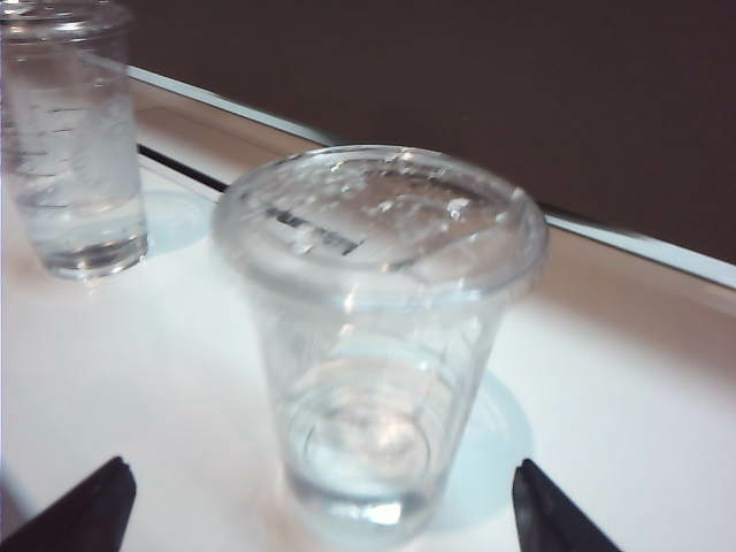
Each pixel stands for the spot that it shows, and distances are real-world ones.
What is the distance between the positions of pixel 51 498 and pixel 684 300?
0.36 metres

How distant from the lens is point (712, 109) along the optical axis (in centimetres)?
30.6

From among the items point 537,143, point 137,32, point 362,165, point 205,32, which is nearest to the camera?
point 362,165

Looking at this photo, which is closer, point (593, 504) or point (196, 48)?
point (593, 504)

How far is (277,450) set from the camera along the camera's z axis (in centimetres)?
23.1

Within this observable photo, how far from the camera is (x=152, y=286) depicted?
0.33 metres

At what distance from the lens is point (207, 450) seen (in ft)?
0.75

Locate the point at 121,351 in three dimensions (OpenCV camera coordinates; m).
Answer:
(-0.134, 0.041, 0.279)

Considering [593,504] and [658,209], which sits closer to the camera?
[593,504]

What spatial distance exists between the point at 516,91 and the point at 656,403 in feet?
0.76

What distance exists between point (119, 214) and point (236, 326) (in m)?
0.11

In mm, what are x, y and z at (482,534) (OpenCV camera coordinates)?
(42, 100, 202)

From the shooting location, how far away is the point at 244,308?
1.032ft

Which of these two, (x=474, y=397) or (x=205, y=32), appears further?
(x=205, y=32)

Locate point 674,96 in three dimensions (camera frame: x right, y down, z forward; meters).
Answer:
(0.180, -0.107, 0.315)

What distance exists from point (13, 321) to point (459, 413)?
0.25 meters

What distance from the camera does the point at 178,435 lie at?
23.5cm

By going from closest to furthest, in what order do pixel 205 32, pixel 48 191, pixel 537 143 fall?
1. pixel 48 191
2. pixel 537 143
3. pixel 205 32

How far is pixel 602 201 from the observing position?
37.3 cm

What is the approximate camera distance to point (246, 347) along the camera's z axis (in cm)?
28.5

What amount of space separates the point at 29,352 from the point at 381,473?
196mm

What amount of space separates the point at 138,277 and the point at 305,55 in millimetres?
278

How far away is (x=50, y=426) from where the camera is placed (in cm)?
23.6
